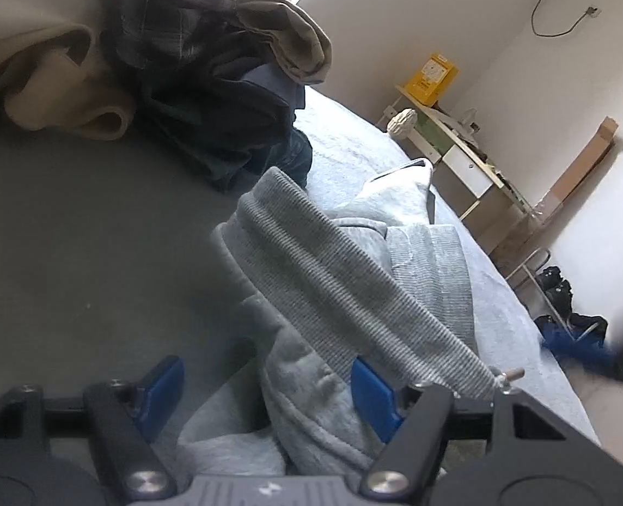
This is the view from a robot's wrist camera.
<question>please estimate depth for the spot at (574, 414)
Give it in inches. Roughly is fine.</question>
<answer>27 in</answer>
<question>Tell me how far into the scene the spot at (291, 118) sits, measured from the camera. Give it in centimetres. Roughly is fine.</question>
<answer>32 cm</answer>
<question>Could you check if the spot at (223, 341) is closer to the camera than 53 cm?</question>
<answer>yep</answer>
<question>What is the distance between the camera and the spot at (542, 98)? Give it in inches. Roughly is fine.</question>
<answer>79 in</answer>
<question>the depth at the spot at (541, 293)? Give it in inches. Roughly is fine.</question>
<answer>66 in</answer>
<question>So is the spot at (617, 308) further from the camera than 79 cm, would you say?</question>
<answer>yep</answer>
